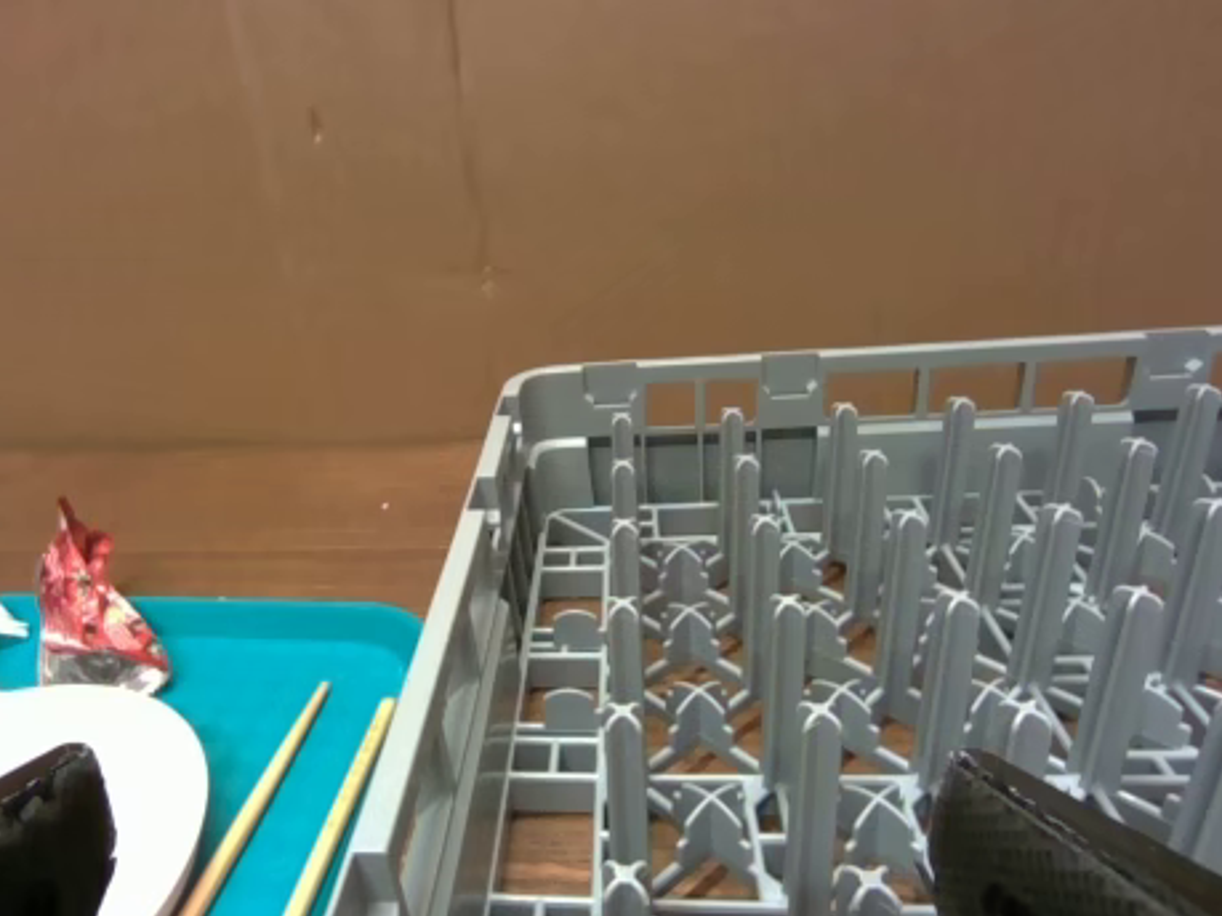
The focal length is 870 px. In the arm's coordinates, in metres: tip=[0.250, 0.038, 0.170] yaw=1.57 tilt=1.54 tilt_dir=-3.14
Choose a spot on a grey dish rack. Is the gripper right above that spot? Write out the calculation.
Grey dish rack: at (1154, 555)
Where the gripper would land: below the image
Offset right in the image ≈ 0.265 m
Offset up in the image ≈ 0.254 m
Image right, in the arm's axes = (cos(yaw), sin(yaw)) = (cos(1.57), sin(1.57)) = (0.001, 1.000)
Image up, in the arm's axes = (-sin(yaw), cos(yaw)) = (-1.000, 0.001)
Move = offset right · image right + offset up · image up = 0.265 · (0.001, 1.000) + 0.254 · (-1.000, 0.001) = (-0.254, 0.265) m
New position = tip + move = (0.250, 0.038) + (-0.254, 0.265) = (-0.004, 0.303) m
Distance to move = √((-0.254)² + 0.265²) = 0.367 m
Lined up (within 0.02 m)? 0.367 ≥ 0.02, so no
